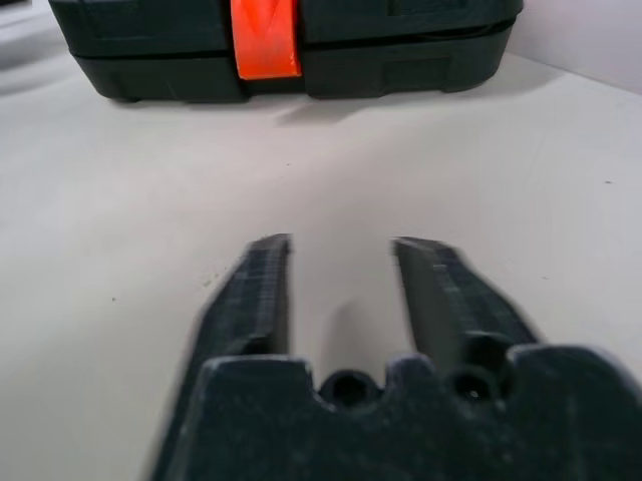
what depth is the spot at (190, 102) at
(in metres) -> 0.231 m.
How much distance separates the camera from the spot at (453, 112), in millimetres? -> 203 mm.
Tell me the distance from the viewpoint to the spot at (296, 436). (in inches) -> 2.0 in.
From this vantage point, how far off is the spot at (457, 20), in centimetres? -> 17.8 cm.
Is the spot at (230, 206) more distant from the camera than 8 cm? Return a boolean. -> True
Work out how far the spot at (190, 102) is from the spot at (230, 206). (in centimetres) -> 10.2 cm.
